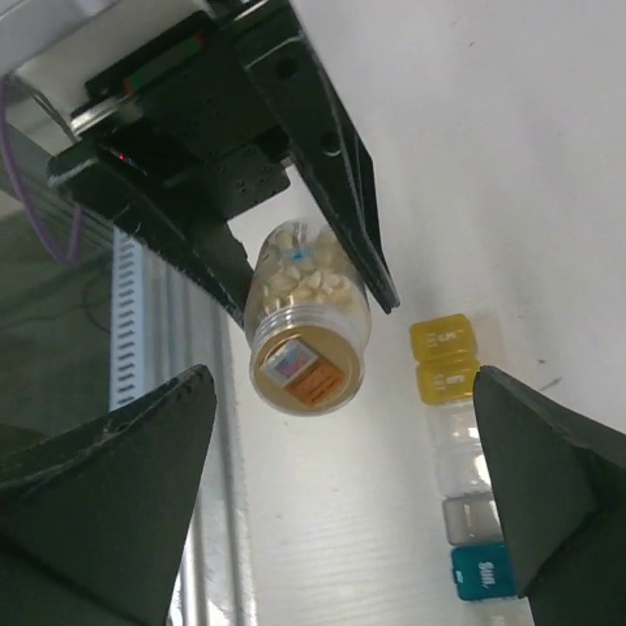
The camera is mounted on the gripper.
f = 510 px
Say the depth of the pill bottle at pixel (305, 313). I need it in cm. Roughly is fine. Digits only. 17
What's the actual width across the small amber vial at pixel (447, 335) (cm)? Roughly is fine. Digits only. 3
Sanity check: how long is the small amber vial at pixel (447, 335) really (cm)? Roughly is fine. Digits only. 4
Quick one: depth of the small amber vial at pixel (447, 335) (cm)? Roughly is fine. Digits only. 35
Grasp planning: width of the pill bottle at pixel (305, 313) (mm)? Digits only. 47
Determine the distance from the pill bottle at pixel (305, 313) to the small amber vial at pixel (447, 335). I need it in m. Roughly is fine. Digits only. 0.19
